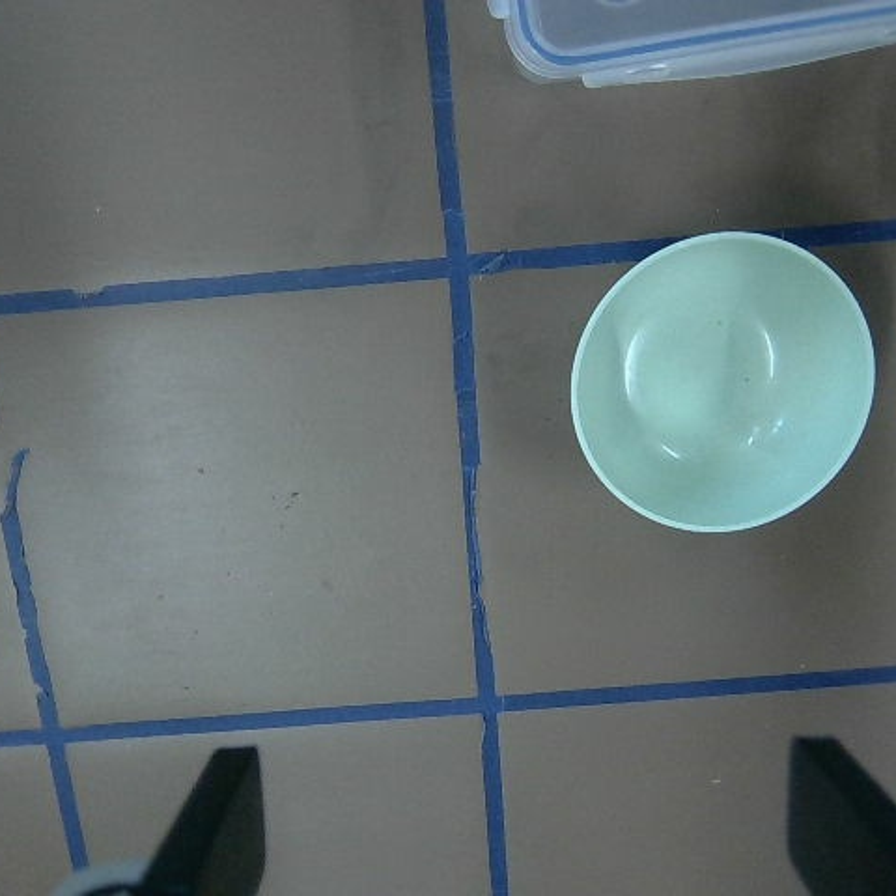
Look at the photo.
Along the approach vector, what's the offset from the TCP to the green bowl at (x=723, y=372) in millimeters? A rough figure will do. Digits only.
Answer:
288
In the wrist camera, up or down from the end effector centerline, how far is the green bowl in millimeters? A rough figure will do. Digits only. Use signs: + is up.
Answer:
+65
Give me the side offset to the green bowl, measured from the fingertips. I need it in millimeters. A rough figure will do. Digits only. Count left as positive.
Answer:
-122
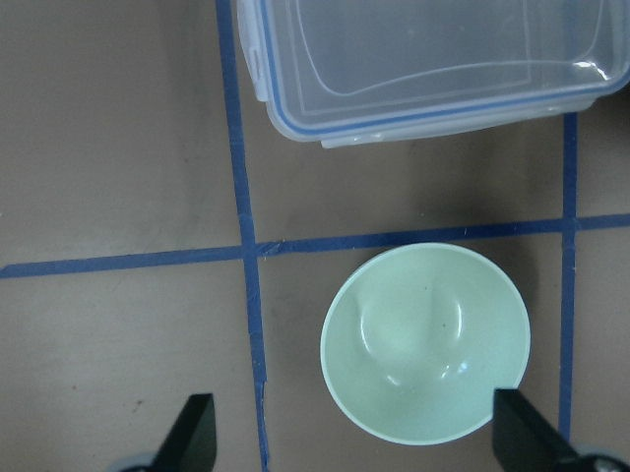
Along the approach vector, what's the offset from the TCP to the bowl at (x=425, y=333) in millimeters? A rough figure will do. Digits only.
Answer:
184
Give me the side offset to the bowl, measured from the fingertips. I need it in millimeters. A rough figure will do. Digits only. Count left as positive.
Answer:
-70
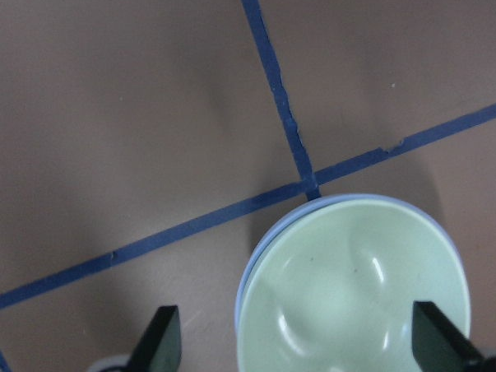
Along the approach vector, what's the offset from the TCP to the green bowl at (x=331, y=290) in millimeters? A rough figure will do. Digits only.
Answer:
104
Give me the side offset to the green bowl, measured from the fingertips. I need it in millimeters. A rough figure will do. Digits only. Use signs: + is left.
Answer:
-35
